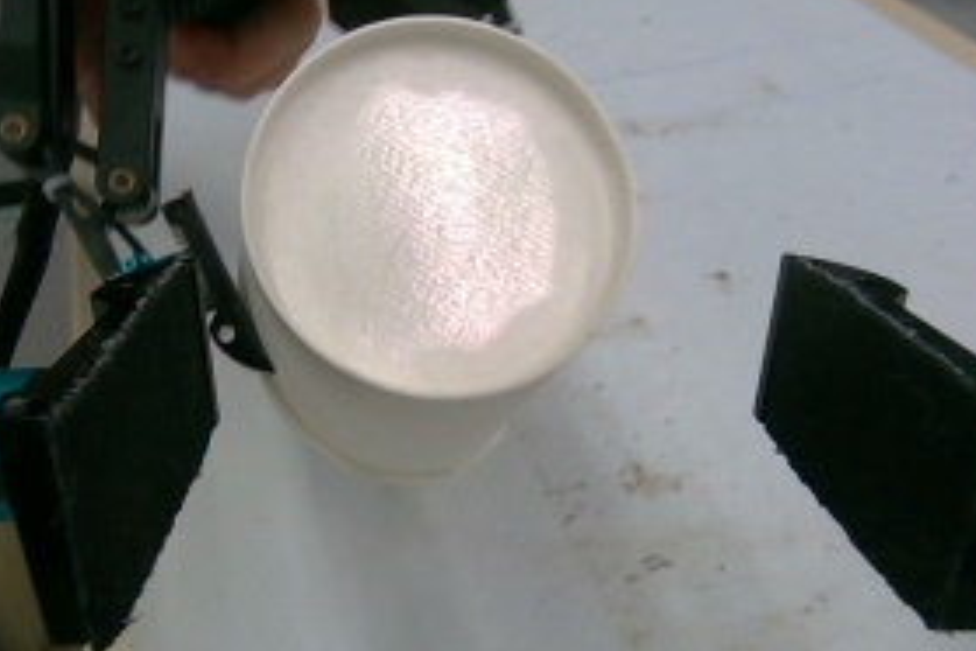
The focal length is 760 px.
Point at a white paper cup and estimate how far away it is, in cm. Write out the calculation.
Pixel: (439, 215)
Endpoints: (276, 391), (562, 69)
Apparent size = sqrt((562 - 276)**2 + (391 - 69)**2) = 431 px
True size ~ 8.0 cm
Distance = focal length * true size / apparent size = 760 * 8.0 / 431 = 14.1 cm
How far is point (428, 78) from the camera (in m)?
0.13
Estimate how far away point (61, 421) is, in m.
0.07
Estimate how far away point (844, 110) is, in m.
0.43
